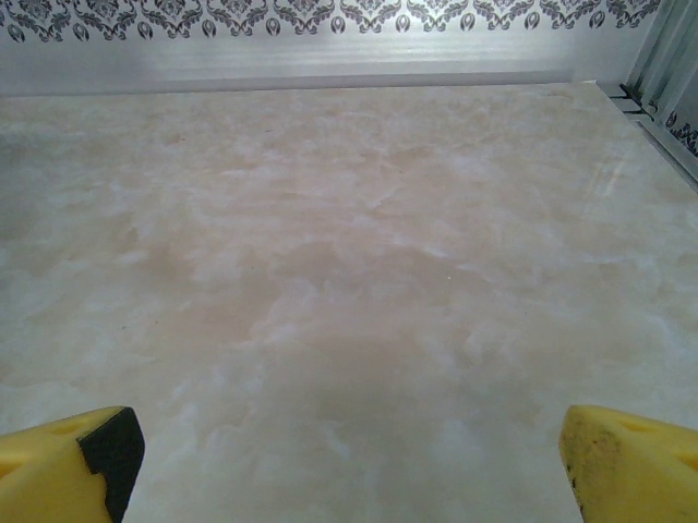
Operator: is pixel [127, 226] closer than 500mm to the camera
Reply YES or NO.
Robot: YES
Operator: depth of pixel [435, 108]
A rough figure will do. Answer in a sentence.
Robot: Pixel [435, 108] sits about 366mm away.
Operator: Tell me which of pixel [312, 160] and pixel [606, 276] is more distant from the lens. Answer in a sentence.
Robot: That's pixel [312, 160].
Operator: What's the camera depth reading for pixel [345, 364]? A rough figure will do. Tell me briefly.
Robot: Maybe 199mm.
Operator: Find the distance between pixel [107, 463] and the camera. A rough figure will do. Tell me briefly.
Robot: About 82mm from the camera.
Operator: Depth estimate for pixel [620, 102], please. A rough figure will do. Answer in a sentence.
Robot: I'd estimate 400mm.
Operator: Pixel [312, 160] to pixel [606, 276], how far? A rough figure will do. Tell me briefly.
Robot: Around 204mm.
